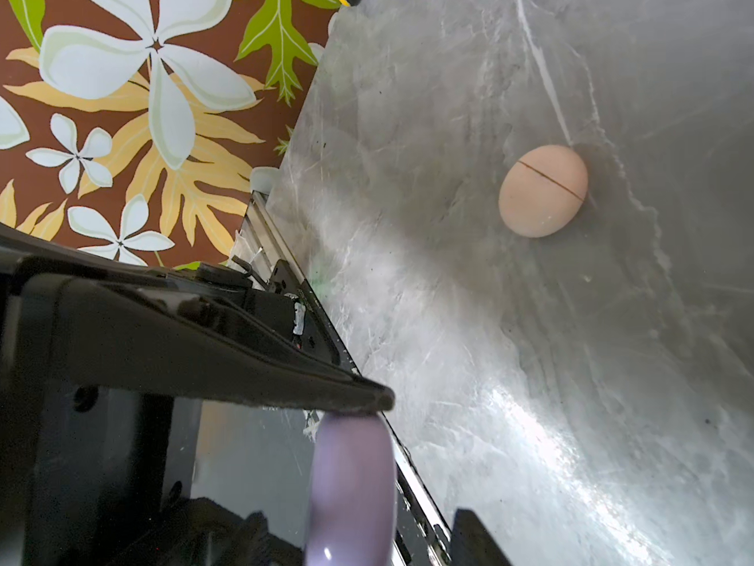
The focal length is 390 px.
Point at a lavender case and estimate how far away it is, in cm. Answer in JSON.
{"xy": [348, 507], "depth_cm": 8.7}
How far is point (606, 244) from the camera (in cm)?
20.7
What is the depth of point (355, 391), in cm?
9.9
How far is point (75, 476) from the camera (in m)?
0.098
